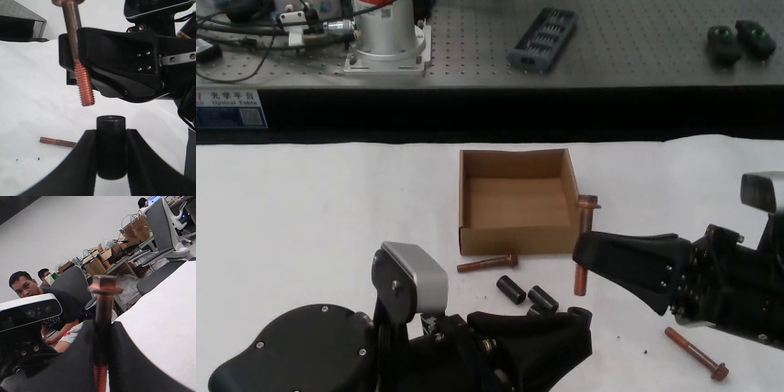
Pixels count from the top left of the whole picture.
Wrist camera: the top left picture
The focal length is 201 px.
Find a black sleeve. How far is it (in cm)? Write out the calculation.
Location: (111, 126)
Endpoints: (110, 115), (112, 179)
Apparent span = √((112 - 110)² + (179 - 115)²) = 64 px
Physical span ≈ 3.3 cm
Depth = focal length × physical span / apparent span = 201 × 3.3 / 64 = 10.4 cm
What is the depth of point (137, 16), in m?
0.188
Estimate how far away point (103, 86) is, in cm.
15.2
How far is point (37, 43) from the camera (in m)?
0.706
